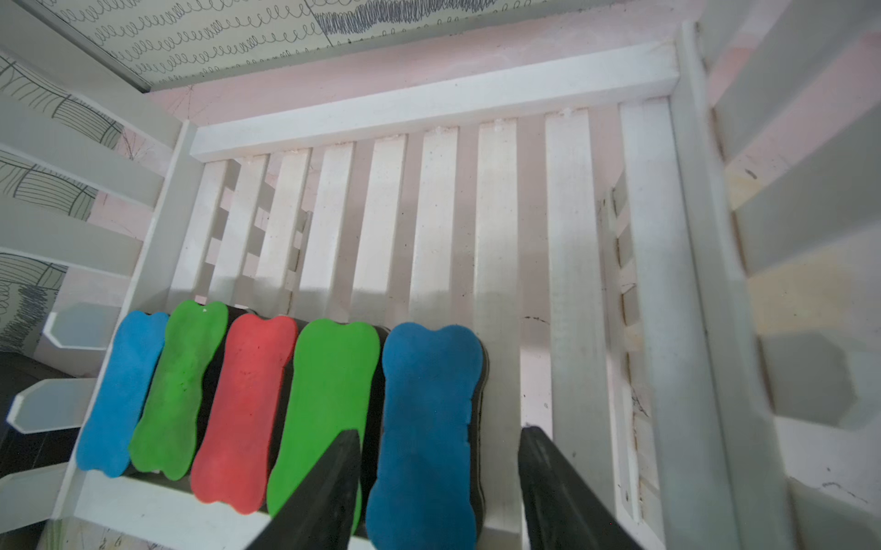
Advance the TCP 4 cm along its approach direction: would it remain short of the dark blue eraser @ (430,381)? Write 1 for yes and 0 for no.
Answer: 0
